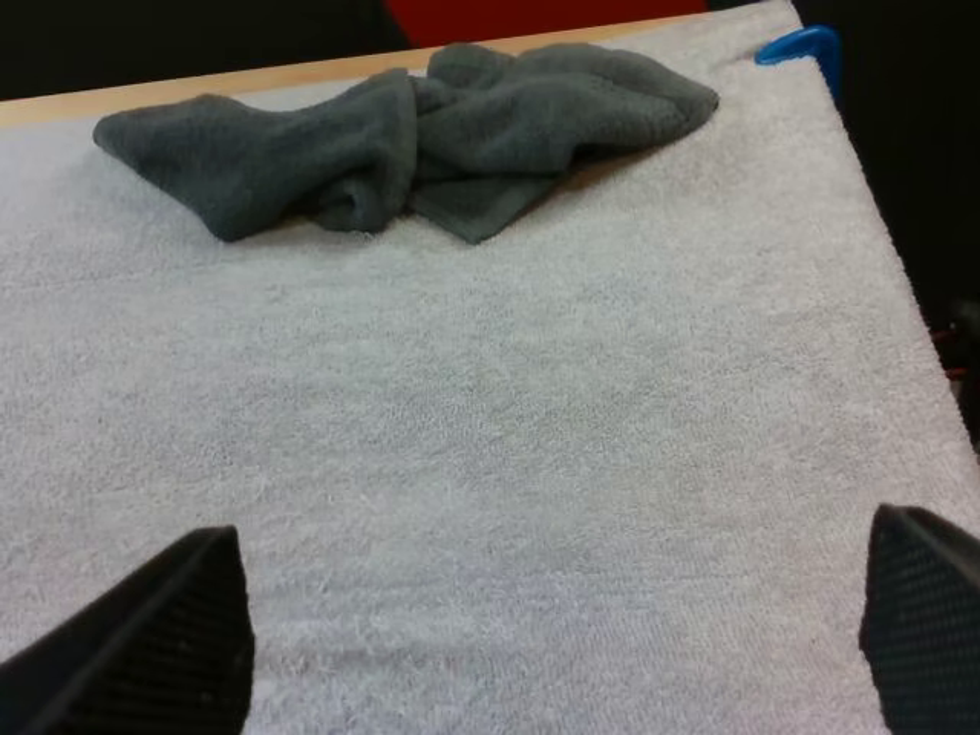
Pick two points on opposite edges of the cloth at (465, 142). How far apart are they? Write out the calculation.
Real size ≈ 33.1 cm
Opposite edges: (181, 200), (714, 93)
Size in pixels = √((714 - 181)² + (200 - 93)²) = 544 px
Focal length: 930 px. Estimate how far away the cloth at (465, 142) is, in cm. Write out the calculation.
Distance = focal length · real size / size in pixels = 930 · 33.1 / 544 = 56.6 cm
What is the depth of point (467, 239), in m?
0.521
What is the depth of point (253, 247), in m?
0.548
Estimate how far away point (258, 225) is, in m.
0.552
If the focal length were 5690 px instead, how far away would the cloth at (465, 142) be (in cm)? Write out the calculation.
Distance = focal length · real size / size in pixels = 5690 · 33.1 / 544 = 346.2 cm
